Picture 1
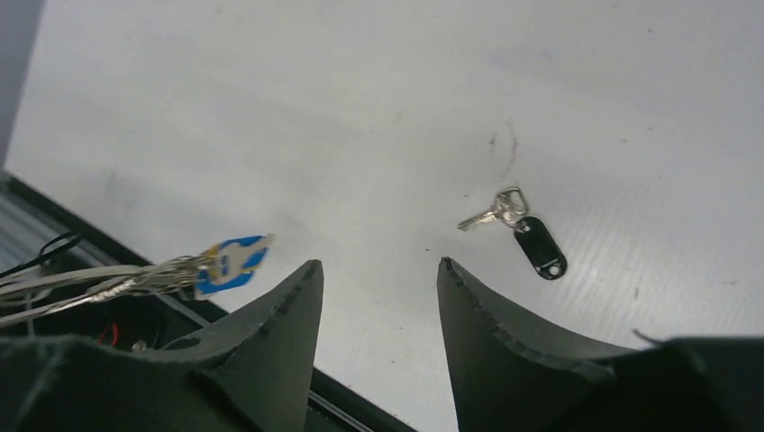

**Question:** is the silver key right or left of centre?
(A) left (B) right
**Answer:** B

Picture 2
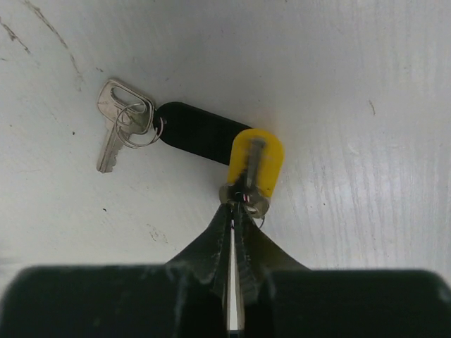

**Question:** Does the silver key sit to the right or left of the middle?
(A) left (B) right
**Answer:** A

